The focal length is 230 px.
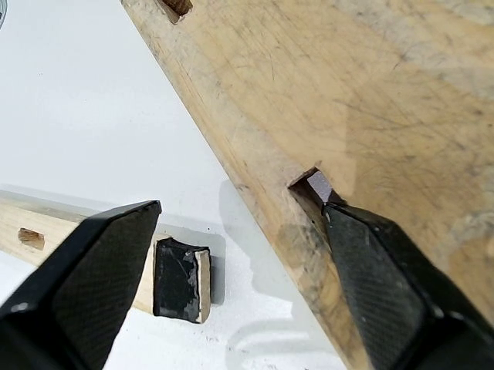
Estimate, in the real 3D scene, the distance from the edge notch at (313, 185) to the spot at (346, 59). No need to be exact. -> Approximately 6 cm
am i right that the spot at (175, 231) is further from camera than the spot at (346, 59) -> Yes
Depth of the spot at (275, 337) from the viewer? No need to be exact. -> Approximately 11 cm
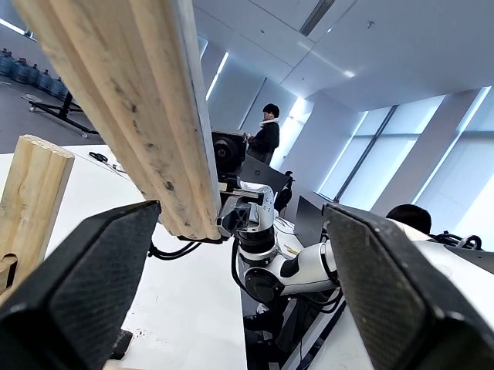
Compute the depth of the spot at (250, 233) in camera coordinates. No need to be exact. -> Approximately 37 cm
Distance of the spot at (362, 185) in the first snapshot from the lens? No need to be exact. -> Approximately 9 cm
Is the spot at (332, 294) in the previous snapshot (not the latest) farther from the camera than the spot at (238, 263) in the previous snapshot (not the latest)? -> No
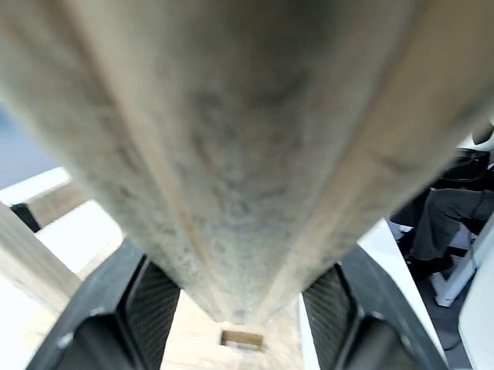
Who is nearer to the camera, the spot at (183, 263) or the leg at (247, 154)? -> The leg at (247, 154)
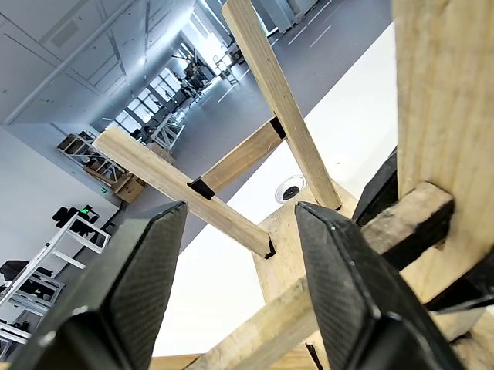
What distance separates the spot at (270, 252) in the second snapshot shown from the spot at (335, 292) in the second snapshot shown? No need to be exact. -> Approximately 13 cm
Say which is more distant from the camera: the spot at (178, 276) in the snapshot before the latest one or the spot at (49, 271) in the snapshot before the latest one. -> The spot at (49, 271) in the snapshot before the latest one
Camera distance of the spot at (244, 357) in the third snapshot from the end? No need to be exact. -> Approximately 41 cm
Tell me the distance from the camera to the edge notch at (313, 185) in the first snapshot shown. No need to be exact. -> Approximately 10 cm
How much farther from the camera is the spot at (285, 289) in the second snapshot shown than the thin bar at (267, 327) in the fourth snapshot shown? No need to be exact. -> 31 cm
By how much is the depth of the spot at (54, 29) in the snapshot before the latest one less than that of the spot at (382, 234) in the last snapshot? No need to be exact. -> 5 cm
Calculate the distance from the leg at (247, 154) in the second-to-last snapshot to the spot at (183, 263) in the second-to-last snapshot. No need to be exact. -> Approximately 4 cm
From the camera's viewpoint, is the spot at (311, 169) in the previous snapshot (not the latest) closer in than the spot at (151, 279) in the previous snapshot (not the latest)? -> Yes
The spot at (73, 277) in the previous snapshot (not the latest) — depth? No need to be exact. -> Approximately 18 cm
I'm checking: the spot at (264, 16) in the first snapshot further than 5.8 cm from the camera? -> Yes
